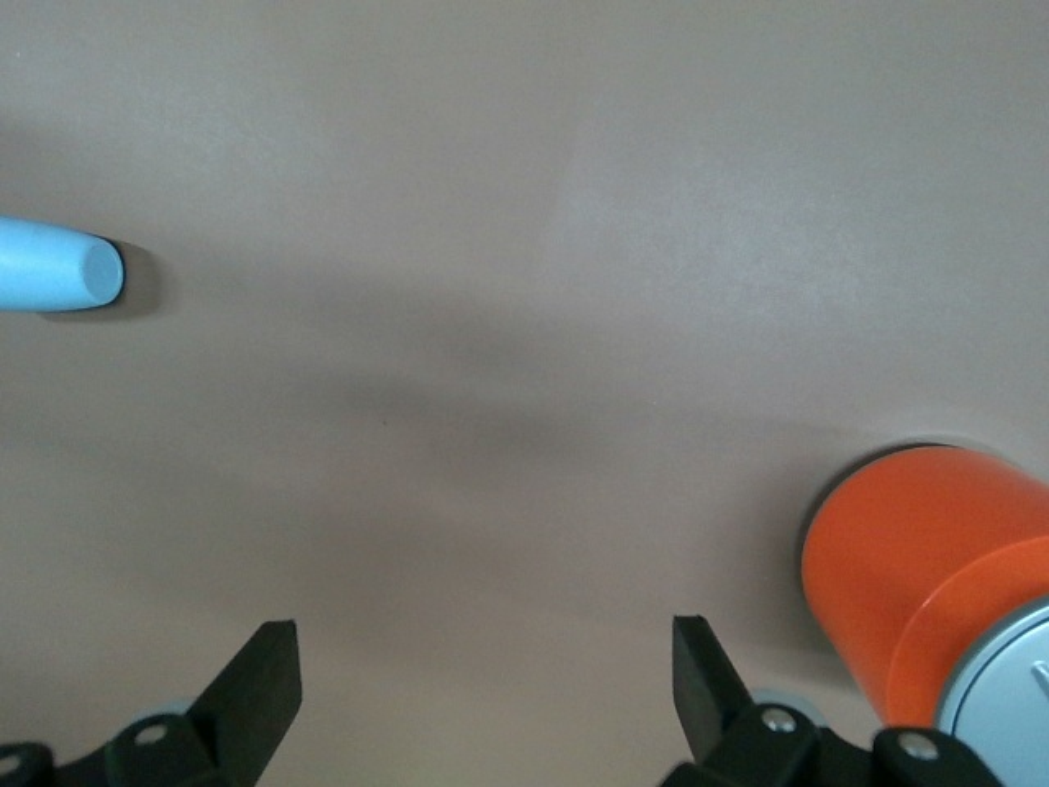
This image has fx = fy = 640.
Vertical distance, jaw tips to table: 345 millimeters
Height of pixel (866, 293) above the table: 0 millimeters
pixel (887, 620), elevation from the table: 149 millimeters
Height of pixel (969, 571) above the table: 167 millimeters
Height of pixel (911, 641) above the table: 172 millimeters
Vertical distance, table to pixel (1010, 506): 126 millimeters
